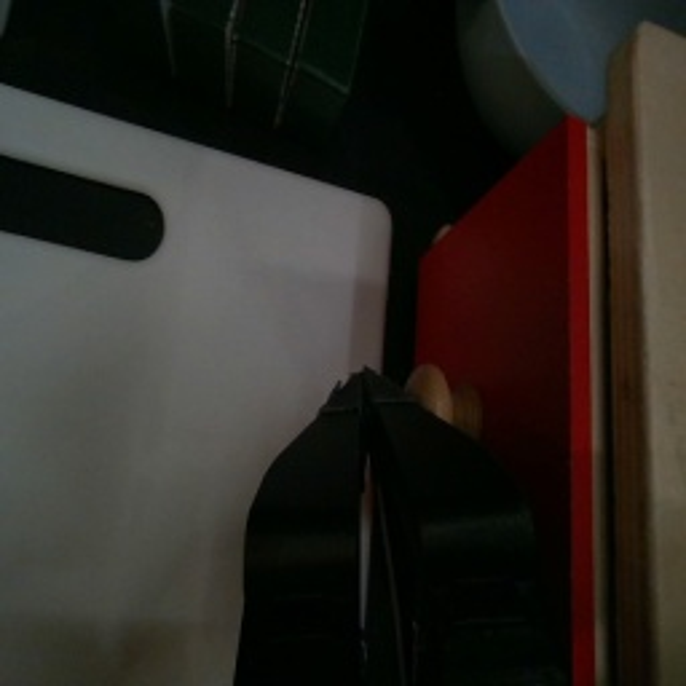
depth difference (the surface at column 309, row 403 farther than the surface at column 202, row 628): 2.5 centimeters.
real distance the surface at column 338, row 513 to the white board at pixel column 188, row 403: 10.1 centimeters.
the surface at column 309, row 403 / the surface at column 202, row 628 distance: 7.1 centimeters.
